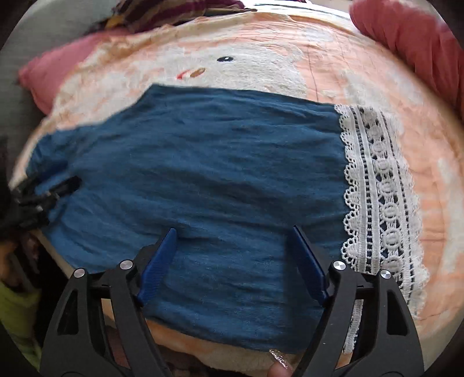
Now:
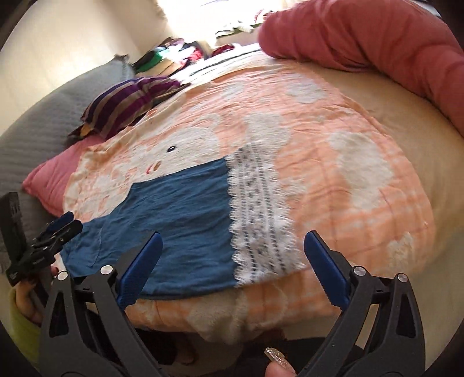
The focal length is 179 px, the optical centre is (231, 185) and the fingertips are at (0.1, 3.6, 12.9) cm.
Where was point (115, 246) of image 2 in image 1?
[93, 182]
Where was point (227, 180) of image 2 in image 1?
[343, 149]
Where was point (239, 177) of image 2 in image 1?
[361, 153]
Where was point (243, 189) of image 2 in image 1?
[369, 181]
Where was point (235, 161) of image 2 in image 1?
[351, 122]
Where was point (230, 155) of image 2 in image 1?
[341, 108]
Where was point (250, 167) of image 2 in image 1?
[378, 147]
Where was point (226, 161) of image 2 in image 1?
[337, 114]
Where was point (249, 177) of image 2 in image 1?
[381, 166]
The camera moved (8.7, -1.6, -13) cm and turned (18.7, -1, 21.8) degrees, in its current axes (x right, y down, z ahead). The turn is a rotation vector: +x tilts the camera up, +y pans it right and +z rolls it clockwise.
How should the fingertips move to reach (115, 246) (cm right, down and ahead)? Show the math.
Match in image 1: (93, 182)
Lens distortion: too large to triangulate
Depth ≈ 26.5 cm
Right of the camera ≈ -21.3 cm
Down from the camera ≈ 11.4 cm
From the fingertips = (right, down, depth) − fingertips = (-21.3, 11.4, 26.5) − (0.1, 3.6, 12.9) = (-21.4, 7.8, 13.6) cm
Is that point where the fingertips would close? no
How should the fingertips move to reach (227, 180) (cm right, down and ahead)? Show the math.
Match in image 1: (343, 149)
Lens distortion: noticeable, but triangulation still works here
With the camera's turn undone = (343, 149) rotated by (-18.7, 1, -21.8) degrees = (332, 168)
Parallax in x = 332 − 227 = 105 px
Pixels from centre = 332 − 231 = 101 px
Depth = (focal length × move right − pixels from centre × move ahead) ÷ parallax = (179 × 8.7 − 101 × (-13)) ÷ 105 = (1557.3 − (-1313)) ÷ 105 = 2870.3 ÷ 105 = 27.3 cm
Right of the camera = (x − centre x) × depth ÷ focal length = (227 − 231) × 27.3 ÷ 179 = -0.6 cm
Down from the camera = (y − centre y) × depth ÷ focal length = (180 − 185) × 27.3 ÷ 179 = -0.8 cm
From the fingertips = (right, down, depth) − fingertips = (-0.6, -0.8, 27.3) − (0.1, 3.6, 12.9) = (-0.7, -4.4, 14.4) cm
Is that point where the fingertips would close? no
